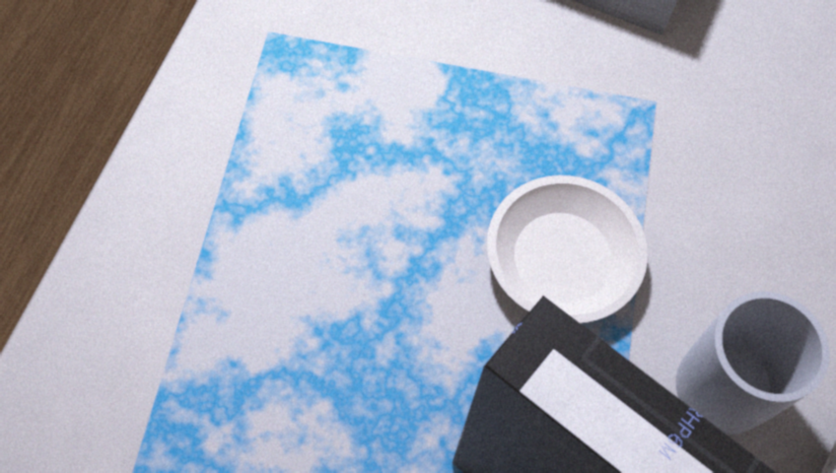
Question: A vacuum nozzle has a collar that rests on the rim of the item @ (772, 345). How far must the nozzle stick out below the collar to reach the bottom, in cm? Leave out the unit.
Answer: 6

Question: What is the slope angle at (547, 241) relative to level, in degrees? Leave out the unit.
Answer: 0

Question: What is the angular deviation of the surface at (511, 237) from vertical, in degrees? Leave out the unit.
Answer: 44

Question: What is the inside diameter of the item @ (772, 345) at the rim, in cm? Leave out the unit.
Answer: 4

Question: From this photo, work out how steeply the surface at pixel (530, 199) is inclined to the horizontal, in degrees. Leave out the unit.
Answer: 52

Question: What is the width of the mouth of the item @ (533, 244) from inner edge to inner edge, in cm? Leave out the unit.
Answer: 7

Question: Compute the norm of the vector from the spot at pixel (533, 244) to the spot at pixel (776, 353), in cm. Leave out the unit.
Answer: 13

